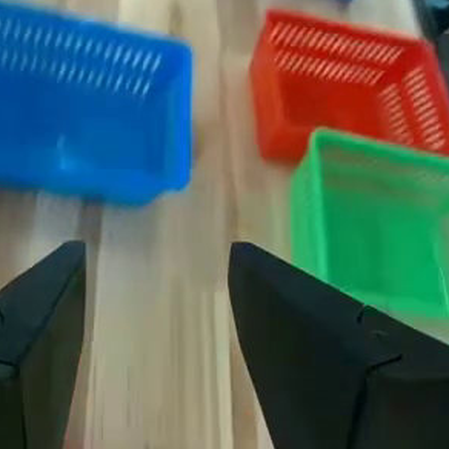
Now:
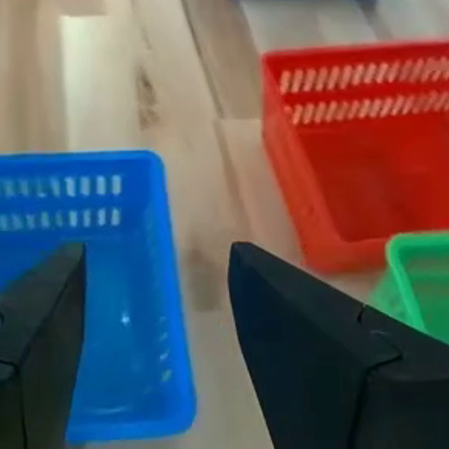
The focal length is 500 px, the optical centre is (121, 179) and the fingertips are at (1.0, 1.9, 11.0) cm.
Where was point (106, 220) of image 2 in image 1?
[140, 87]
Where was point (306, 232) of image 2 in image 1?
[263, 132]
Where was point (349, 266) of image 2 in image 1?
[285, 153]
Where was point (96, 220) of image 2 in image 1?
[133, 85]
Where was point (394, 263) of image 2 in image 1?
[312, 148]
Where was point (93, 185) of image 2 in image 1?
[141, 59]
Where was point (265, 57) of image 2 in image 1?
[266, 11]
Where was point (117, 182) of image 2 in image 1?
[158, 60]
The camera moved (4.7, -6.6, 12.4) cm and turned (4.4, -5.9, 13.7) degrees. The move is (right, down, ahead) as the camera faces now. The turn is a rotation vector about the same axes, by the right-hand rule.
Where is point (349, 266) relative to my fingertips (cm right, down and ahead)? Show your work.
Match in image 1: (285, 153)
Lens distortion: small
Corrected for the turn = (285, 153) rotated by (-4.4, 5.9, -13.7) degrees = (336, 145)
Shift in y = 145 - 266 = -121 px
Pixels from centre = 145 - 179 = -34 px
Depth = (focal length · move down - pixels from centre · move ahead) / shift = (500 · (-6.6) - (-34) · 12.4) / (-121) = (-3300 - (-421.6)) / (-121) = -2878.4 / (-121) = 23.8 cm
Right of the camera = (x - centre x) · depth / focal length = (349 - 121) · 23.8 / 500 = 10.9 cm
Down from the camera = (y - centre y) · depth / focal length = (266 - 179) · 23.8 / 500 = 4.1 cm
Offset = (right, down, depth) - fingertips = (10.9, 4.1, 23.8) - (1.0, 1.9, 11.0) = (9.9, 2.2, 12.8) cm
Between the fingers? no
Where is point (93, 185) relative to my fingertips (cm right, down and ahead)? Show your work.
Match in image 1: (141, 59)
Lens distortion: small
Corrected for the turn = (141, 59) rotated by (-4.4, 5.9, -13.7) degrees = (167, 91)
Shift in y = 91 - 185 = -94 px
Pixels from centre = 91 - 179 = -88 px
Depth = (focal length · move down - pixels from centre · move ahead) / shift = (500 · (-6.6) - (-88) · 12.4) / (-94) = (-3300 - (-1091.2)) / (-94) = -2208.8 / (-94) = 23.5 cm
Right of the camera = (x - centre x) · depth / focal length = (93 - 121) · 23.5 / 500 = -1.3 cm
Down from the camera = (y - centre y) · depth / focal length = (185 - 179) · 23.5 / 500 = 0.3 cm
Offset = (right, down, depth) - fingertips = (-1.3, 0.3, 23.5) - (1.0, 1.9, 11.0) = (-2.3, -1.6, 12.5) cm
Between the fingers? no
